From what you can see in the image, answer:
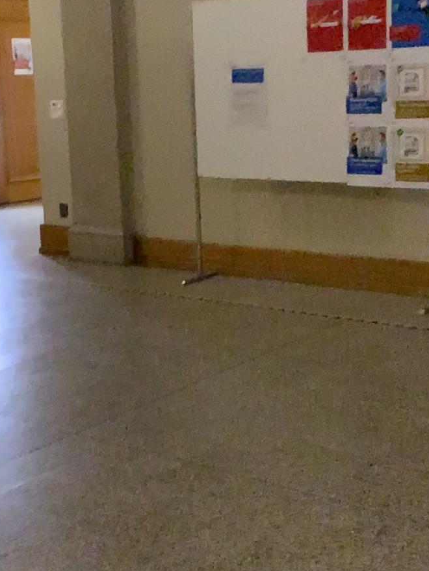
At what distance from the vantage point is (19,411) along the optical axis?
454 centimetres

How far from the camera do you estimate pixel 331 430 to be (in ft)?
13.7

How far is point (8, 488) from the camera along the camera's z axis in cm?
372

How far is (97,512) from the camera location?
3504 millimetres

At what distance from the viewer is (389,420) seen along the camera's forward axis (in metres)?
4.26

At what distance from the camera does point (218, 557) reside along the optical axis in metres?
3.18

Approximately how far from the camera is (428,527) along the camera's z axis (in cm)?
330

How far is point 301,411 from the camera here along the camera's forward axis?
174 inches
